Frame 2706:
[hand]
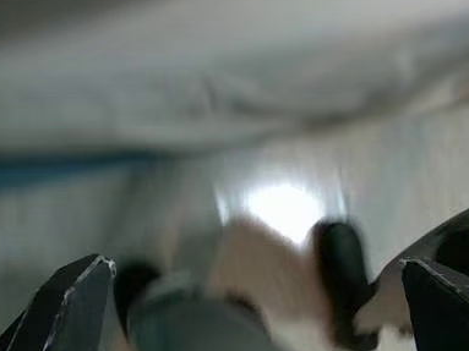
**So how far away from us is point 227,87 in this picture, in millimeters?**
298 mm

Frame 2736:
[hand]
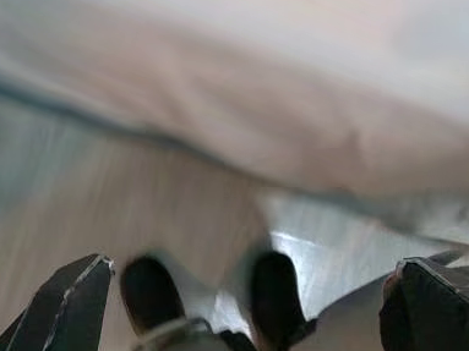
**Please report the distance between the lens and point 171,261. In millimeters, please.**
683 mm

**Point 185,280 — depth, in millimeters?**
685 mm

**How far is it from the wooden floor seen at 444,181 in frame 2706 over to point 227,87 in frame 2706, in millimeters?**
578 mm

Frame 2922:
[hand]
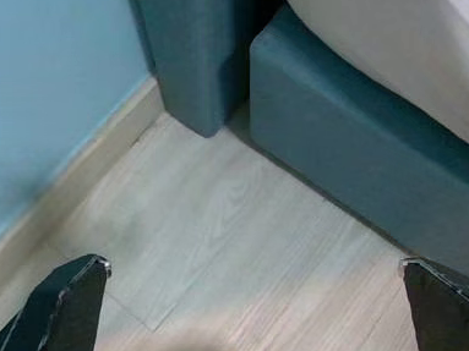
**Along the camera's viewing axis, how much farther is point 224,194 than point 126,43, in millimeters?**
120 mm

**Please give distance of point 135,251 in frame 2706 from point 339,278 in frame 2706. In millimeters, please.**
267 mm

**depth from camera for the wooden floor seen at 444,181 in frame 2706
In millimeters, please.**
770 mm

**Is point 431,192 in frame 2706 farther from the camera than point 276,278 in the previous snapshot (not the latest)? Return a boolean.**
True

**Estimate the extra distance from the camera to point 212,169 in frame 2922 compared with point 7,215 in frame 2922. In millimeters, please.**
129 mm

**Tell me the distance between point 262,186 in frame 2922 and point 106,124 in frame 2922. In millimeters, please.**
213 mm

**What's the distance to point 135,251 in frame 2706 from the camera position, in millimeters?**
621 mm

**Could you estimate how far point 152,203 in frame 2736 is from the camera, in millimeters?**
679 mm

